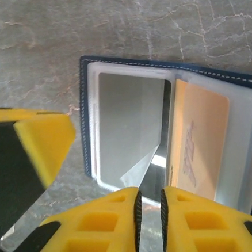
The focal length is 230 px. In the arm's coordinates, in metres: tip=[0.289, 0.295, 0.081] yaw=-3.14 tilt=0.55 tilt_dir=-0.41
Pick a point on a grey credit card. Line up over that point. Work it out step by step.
Grey credit card: pixel (129, 119)
Going straight down, the gripper lands at: (186, 159)
Error right in the picture: about -0.048 m
Error up in the picture: about 0.013 m
Picture right, in the arm's axes = (cos(yaw), sin(yaw)) = (cos(-3.14), sin(-3.14)) = (-1.000, -0.002)
Picture up, in the arm's axes = (-sin(yaw), cos(yaw)) = (0.002, -1.000)
Move = error right * picture right + error up * picture up = -0.048 * (-1.000, -0.002) + 0.013 * (0.002, -1.000) = (0.048, -0.013) m
New position = tip + move = (0.289, 0.295) + (0.048, -0.013) = (0.337, 0.282) m
Length of the move = sqrt(0.048^2 + (-0.013)^2) = 0.050 m
Lined up already (within 0.02 m)? 0.050 >= 0.02, so no
